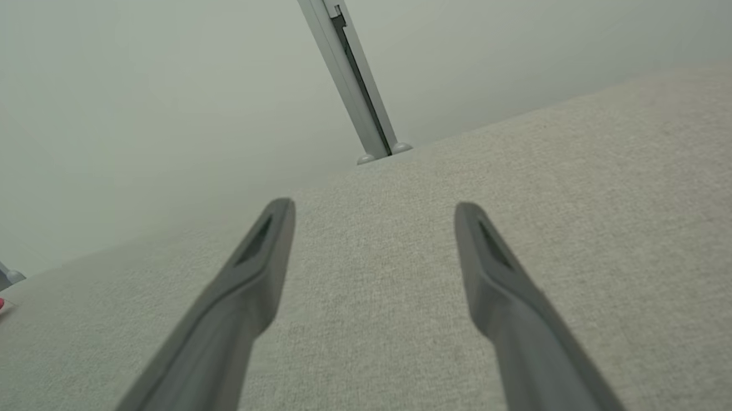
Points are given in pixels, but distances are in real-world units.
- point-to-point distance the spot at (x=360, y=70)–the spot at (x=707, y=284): 58.8 centimetres
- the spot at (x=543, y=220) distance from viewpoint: 26.5 centimetres
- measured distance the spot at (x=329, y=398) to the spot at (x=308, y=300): 7.9 centimetres
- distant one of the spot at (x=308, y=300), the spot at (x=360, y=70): the spot at (x=360, y=70)
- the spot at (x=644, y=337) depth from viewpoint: 18.5 centimetres
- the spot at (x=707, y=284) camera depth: 19.2 centimetres
